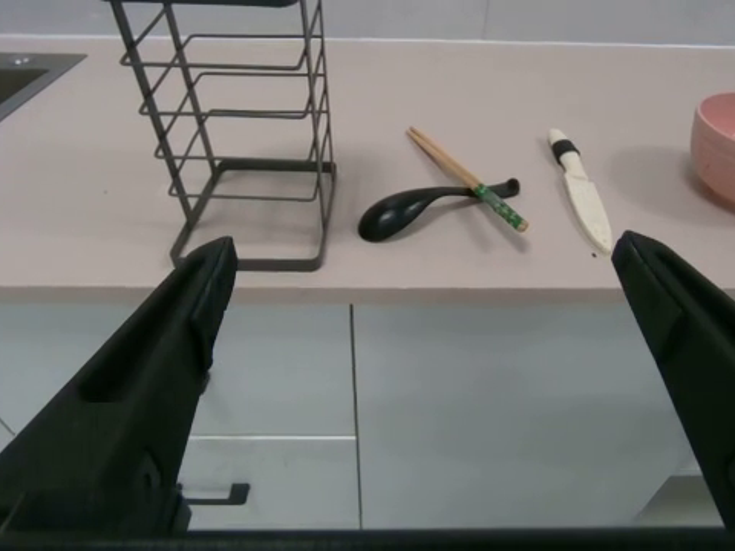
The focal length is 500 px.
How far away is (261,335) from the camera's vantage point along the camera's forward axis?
0.427m

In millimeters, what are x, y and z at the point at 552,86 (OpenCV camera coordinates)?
(257, -263, 683)

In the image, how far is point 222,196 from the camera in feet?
1.482

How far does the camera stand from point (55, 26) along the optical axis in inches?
31.79

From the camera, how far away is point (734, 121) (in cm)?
48.9

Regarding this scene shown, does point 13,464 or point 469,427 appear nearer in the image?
point 13,464

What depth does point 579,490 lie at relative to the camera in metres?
0.632

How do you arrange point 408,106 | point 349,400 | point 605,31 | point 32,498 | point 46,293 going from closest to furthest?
point 32,498
point 46,293
point 349,400
point 408,106
point 605,31

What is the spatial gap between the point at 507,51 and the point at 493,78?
0.427ft

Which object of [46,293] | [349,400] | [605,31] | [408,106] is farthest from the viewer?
[605,31]

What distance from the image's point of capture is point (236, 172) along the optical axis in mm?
497

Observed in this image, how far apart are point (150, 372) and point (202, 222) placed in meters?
0.371

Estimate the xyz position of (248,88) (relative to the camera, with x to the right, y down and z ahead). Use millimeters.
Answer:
(-155, -246, 666)

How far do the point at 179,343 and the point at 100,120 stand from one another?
60.5cm

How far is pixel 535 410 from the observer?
50.2 centimetres

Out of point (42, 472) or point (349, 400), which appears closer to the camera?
point (42, 472)

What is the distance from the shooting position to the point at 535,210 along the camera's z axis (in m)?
0.450

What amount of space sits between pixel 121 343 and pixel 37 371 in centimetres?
47.5

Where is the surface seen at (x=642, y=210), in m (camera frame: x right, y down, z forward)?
(0.256, -0.061, 0.451)

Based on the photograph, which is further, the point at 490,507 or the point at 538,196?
the point at 490,507

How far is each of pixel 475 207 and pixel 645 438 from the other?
1.107 feet

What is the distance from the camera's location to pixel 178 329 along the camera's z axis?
9.6 centimetres

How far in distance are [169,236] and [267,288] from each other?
0.370 ft
